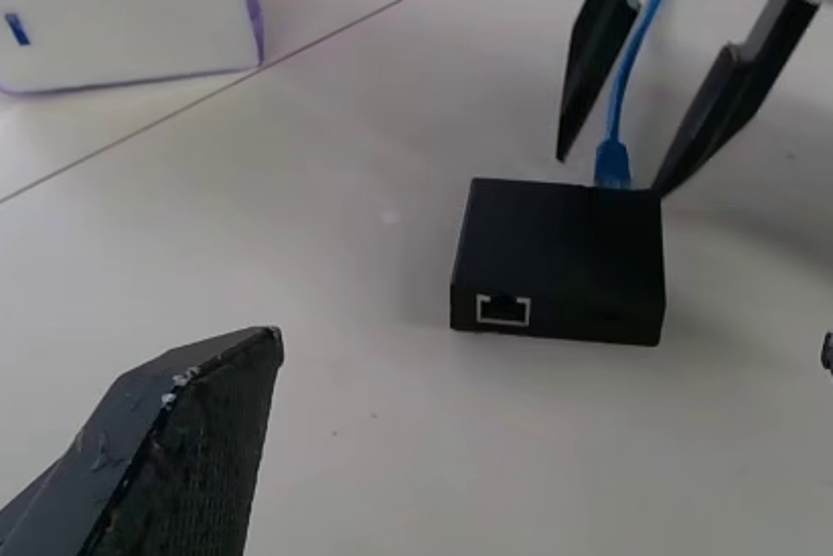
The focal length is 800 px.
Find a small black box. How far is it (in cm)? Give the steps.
Pixel: (556, 258)
Edge pixels: (458, 253), (664, 270)
Size in pixels = √((664 − 458)² + (270 − 253)²) = 207 px
Real size ≈ 5.0 cm
Distance from the camera = focal length × real size / size in pixels = 800 × 5.0 / 207 = 19.3 cm
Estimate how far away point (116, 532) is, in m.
0.061
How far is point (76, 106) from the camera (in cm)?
25.6
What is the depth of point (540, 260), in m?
0.194
